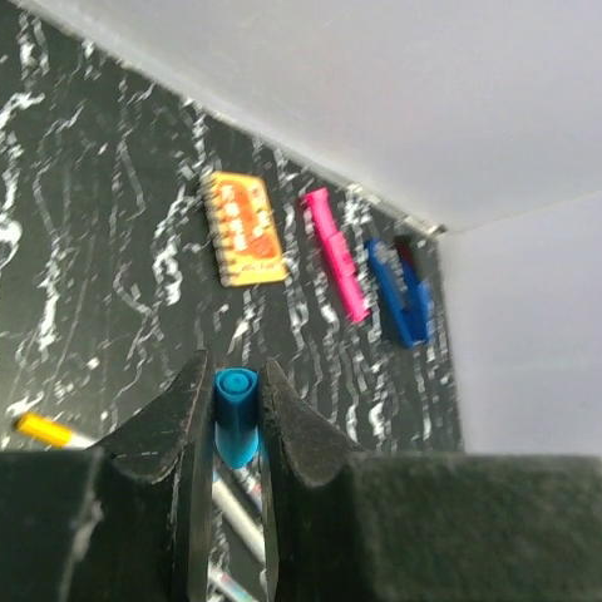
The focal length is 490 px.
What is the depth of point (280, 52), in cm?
43.9
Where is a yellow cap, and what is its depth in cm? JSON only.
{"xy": [33, 425], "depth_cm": 28.9}
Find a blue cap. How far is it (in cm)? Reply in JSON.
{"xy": [233, 385], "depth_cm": 13.1}
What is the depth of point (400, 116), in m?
0.54
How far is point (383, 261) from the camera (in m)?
0.64
